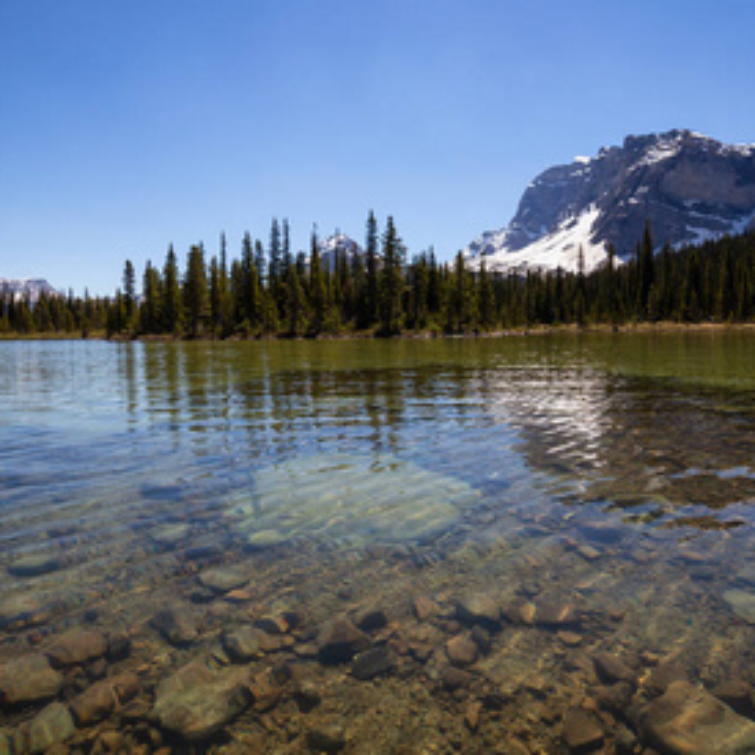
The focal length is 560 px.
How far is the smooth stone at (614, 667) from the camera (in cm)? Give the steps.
Edge pixels: (594, 669), (635, 669)
Actual size ≈ 35.2 cm
Apparent size = 635 - 594 = 41 px
Distance from the camera = focal length * actual size / apparent size = 560 * 35.2 / 41 = 480.8 cm
